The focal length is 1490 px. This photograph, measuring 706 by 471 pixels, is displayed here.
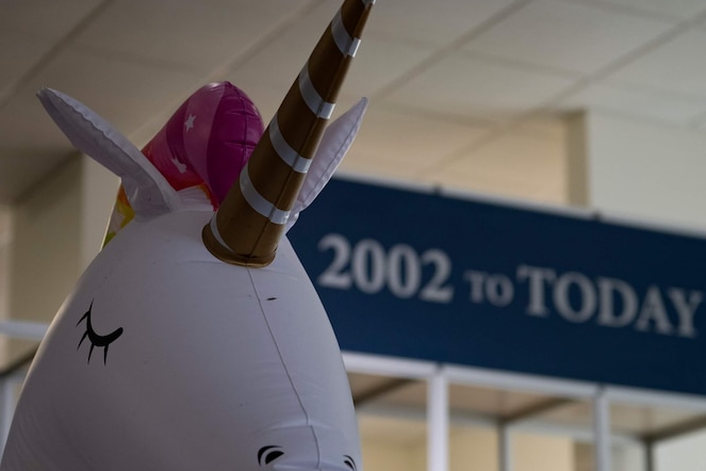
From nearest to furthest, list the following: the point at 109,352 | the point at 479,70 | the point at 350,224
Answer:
the point at 109,352, the point at 350,224, the point at 479,70

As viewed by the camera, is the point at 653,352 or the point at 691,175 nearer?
the point at 653,352

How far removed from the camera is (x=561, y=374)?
4.76m

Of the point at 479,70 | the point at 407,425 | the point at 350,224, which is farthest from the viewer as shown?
the point at 407,425

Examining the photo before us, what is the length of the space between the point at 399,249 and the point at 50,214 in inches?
93.8

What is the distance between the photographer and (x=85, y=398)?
115 centimetres

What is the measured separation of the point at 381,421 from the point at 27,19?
8.27 feet

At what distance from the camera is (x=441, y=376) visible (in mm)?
4559

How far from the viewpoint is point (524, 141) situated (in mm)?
6266

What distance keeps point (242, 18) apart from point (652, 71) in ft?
5.16

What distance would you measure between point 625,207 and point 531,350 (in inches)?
53.7

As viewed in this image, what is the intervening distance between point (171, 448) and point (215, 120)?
35 centimetres

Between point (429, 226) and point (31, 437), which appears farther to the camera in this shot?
point (429, 226)

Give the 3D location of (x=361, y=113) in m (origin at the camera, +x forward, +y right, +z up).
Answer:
(1.31, 0.01, 0.11)

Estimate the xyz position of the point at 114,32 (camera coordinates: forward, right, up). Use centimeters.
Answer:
(529, -84, 71)

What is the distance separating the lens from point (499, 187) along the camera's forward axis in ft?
22.4

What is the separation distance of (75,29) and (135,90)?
1.75 ft

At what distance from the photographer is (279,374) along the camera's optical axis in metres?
1.05

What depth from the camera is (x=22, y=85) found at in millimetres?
5705

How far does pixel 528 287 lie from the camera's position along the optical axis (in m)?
4.81

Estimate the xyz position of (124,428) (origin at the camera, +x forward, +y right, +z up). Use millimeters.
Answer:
(1097, -169, -143)

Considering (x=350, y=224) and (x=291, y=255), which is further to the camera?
(x=350, y=224)

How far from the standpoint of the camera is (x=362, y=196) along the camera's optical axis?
15.2ft
